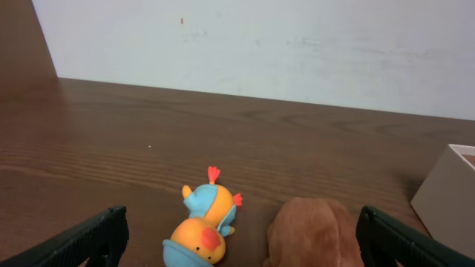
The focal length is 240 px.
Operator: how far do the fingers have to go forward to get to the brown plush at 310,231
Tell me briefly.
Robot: 66 mm ahead.
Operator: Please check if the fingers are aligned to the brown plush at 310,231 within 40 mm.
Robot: no
